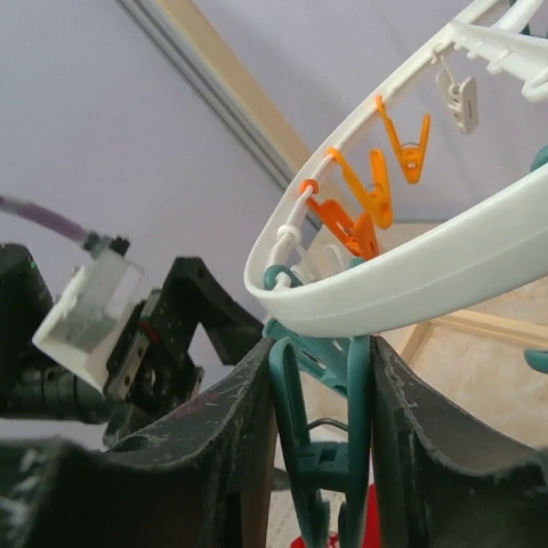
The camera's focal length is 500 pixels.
What is the current distance between the fingertips and the teal clip at (325,465)?
Answer: about 3.8 centimetres
